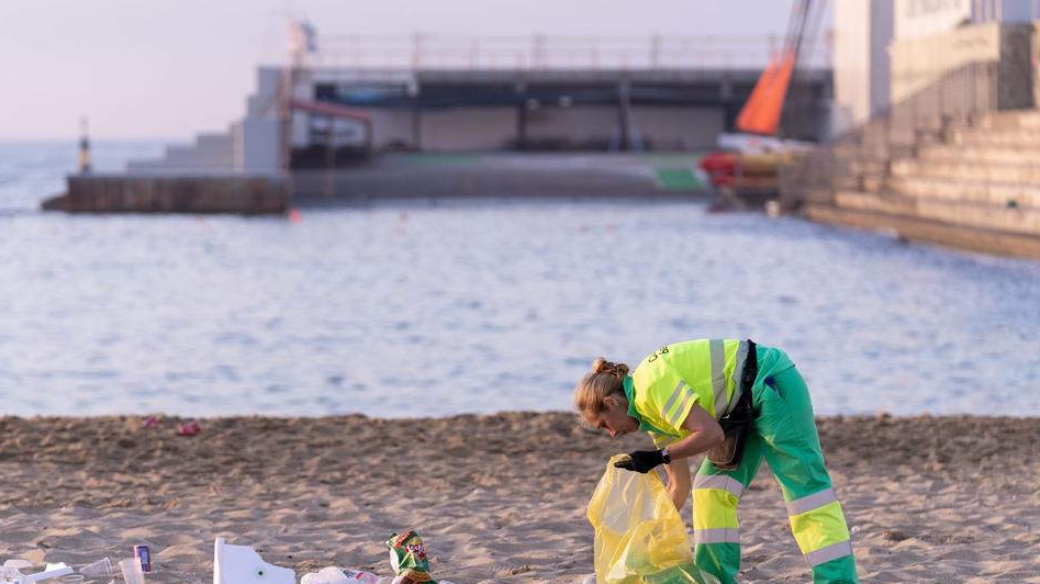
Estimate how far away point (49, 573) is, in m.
13.031
